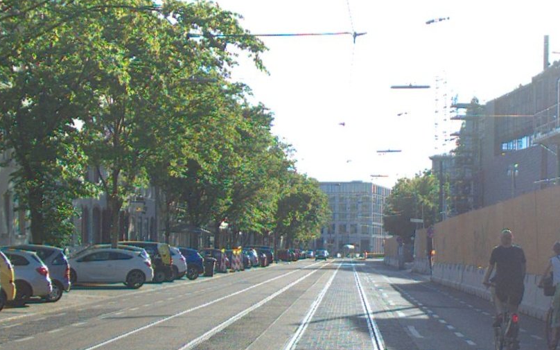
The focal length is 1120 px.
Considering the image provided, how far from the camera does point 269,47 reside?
2576 centimetres

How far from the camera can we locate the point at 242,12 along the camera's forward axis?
86.6ft

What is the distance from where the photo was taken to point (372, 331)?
20.5 meters

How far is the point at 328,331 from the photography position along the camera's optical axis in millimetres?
20305

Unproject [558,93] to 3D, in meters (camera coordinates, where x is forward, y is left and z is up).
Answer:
(48.47, -12.17, 3.45)

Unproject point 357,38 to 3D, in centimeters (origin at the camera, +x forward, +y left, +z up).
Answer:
(2161, -151, 249)

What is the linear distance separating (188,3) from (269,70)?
14.4ft

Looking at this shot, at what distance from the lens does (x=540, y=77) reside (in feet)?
157

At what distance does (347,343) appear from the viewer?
1791cm

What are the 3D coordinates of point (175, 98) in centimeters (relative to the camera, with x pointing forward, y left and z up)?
(4859, 443, 309)

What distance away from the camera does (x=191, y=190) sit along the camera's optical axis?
7282 cm

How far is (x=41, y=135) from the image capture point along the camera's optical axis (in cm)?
3700

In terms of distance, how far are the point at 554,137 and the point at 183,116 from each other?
53.0 feet

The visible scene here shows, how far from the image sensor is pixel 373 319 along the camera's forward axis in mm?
25177
